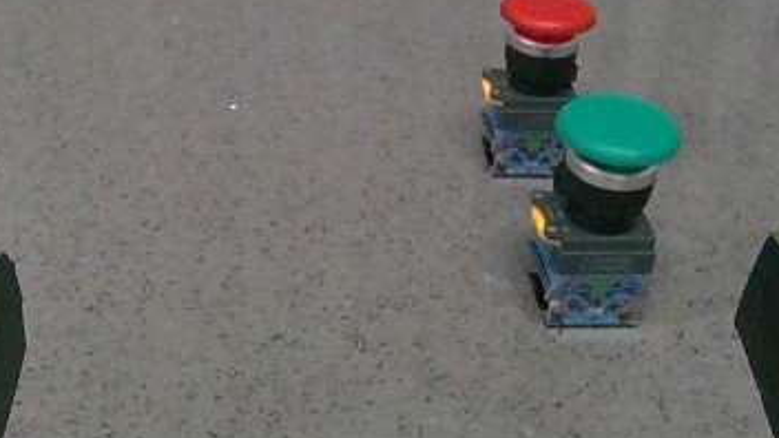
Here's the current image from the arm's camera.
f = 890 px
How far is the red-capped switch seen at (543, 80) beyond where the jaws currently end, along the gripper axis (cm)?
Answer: 23.5
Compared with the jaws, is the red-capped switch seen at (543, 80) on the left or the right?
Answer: right
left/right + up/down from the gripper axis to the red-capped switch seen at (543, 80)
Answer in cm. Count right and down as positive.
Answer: 9.5, 10.6
